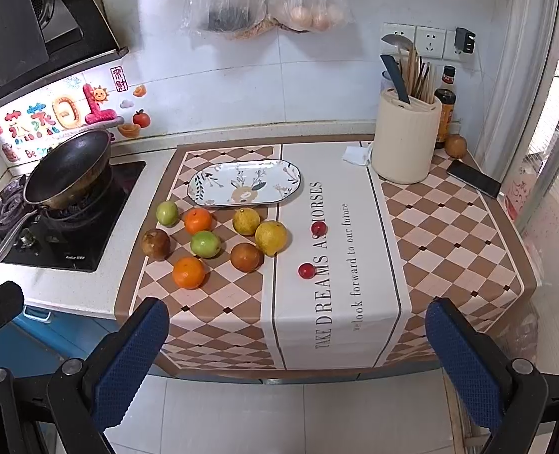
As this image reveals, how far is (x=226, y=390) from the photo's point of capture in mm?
1134

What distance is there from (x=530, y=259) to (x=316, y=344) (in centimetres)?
51.3

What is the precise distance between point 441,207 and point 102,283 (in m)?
0.79

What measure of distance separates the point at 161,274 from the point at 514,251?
30.29 inches

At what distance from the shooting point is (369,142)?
83.8cm

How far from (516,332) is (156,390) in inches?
55.54

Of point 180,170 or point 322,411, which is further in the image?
point 322,411

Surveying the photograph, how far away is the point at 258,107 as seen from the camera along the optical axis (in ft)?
2.72

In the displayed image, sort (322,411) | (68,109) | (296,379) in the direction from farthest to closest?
1. (296,379)
2. (322,411)
3. (68,109)

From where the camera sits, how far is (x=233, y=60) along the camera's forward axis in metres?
0.72

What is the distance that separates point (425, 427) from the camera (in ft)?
3.07

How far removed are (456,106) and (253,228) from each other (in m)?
0.70

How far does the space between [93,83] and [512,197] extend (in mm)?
1296

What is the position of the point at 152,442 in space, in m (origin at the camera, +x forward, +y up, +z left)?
(0.980, -0.899, 0.542)

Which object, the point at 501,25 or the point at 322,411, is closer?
the point at 501,25

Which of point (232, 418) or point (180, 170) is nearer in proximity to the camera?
point (180, 170)

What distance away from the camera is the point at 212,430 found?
102.0 cm

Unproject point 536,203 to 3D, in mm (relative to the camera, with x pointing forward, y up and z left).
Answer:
(625, 54, -694)

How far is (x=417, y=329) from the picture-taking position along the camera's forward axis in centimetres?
55.3

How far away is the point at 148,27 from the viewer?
62.9 centimetres

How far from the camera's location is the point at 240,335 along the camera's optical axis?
0.56 metres

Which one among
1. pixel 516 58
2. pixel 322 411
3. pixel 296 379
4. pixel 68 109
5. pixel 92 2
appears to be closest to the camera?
pixel 92 2

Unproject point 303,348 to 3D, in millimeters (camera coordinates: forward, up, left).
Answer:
(599, -248, -47)
